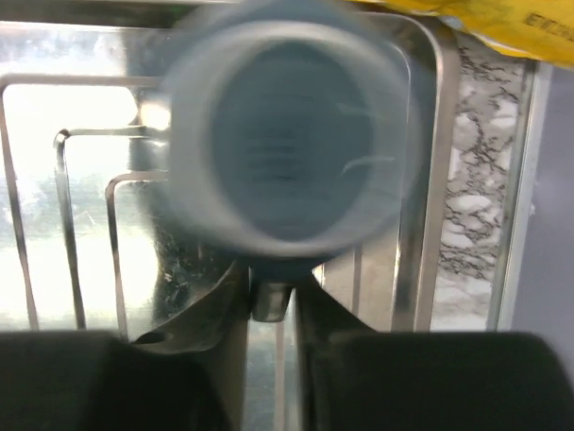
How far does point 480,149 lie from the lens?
0.207m

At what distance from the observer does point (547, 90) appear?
0.681 feet

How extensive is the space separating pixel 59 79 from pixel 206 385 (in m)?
0.170

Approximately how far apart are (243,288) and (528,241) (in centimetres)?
20.6

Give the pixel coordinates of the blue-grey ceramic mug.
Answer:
[285,131]

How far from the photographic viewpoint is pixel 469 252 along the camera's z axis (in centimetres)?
22.0

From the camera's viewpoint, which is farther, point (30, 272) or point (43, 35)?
point (30, 272)

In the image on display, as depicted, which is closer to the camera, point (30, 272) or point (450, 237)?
point (30, 272)

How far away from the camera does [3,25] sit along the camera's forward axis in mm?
162

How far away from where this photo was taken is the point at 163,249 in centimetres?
19.4

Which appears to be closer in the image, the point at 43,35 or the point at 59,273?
the point at 43,35

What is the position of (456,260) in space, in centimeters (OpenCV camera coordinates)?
(10.1, 2.7, 22.0)

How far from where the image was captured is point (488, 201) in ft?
0.705

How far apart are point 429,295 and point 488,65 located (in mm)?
131

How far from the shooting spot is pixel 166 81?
17.6 centimetres

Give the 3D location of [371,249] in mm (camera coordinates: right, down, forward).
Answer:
(48, 19, 209)

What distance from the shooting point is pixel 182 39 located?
0.566 feet

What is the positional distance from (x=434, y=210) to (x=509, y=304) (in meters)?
0.095
